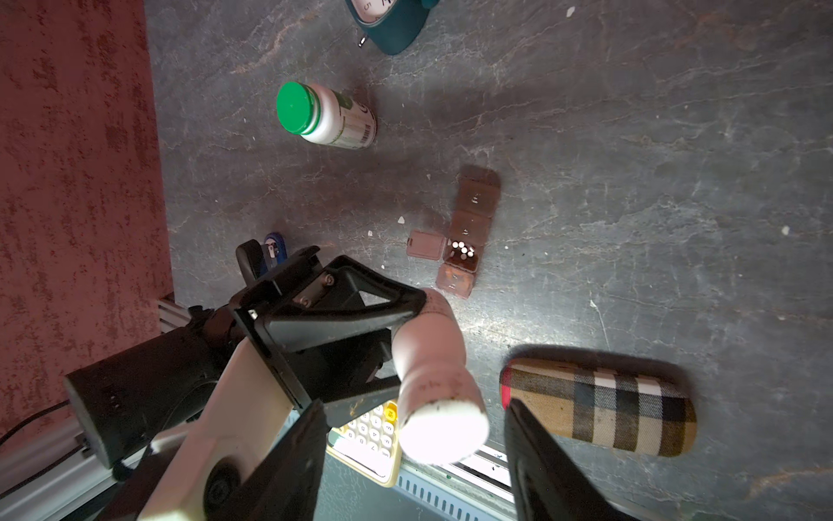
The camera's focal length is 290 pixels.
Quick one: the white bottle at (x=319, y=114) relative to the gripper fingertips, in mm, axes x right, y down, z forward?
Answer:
(-83, -169, 174)
